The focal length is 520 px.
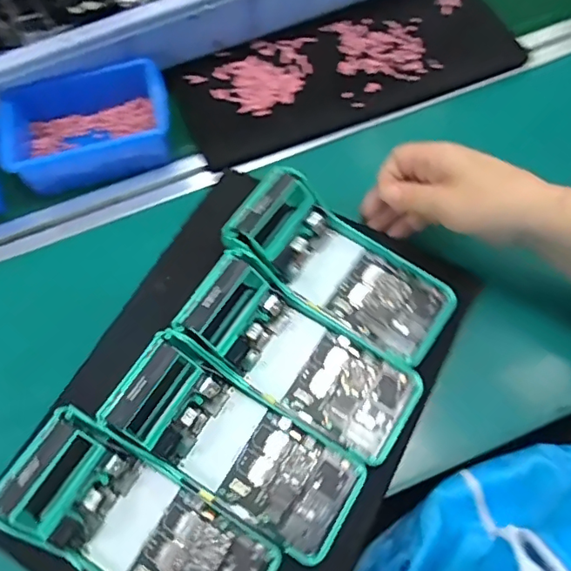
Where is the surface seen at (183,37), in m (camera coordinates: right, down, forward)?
(-0.102, -0.247, 0.519)

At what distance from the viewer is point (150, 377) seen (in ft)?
1.097

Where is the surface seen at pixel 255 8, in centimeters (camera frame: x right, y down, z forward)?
(-3.0, -27.5, 51.5)

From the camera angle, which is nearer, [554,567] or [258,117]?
[554,567]

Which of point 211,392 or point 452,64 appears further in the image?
point 452,64

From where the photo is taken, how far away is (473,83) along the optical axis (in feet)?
1.709

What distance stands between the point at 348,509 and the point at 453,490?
83 millimetres

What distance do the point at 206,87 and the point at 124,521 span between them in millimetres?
399

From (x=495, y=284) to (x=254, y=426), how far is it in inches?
8.78

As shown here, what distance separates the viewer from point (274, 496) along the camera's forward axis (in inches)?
13.74

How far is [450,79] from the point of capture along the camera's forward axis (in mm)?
519

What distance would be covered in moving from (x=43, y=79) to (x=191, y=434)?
0.352 m

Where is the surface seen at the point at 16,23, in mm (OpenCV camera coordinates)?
(-250, -244, 485)

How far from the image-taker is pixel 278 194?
38.6cm

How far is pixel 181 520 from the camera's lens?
347 millimetres

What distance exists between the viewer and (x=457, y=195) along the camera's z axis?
36.4 centimetres

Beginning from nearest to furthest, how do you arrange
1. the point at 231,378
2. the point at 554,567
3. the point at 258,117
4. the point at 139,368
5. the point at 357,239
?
the point at 554,567 → the point at 139,368 → the point at 231,378 → the point at 357,239 → the point at 258,117

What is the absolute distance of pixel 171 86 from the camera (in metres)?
0.530

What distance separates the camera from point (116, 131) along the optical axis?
1.674ft

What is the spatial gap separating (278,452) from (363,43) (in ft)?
1.344

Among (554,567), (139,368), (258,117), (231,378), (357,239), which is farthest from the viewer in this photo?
(258,117)

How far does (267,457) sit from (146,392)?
9.6 centimetres
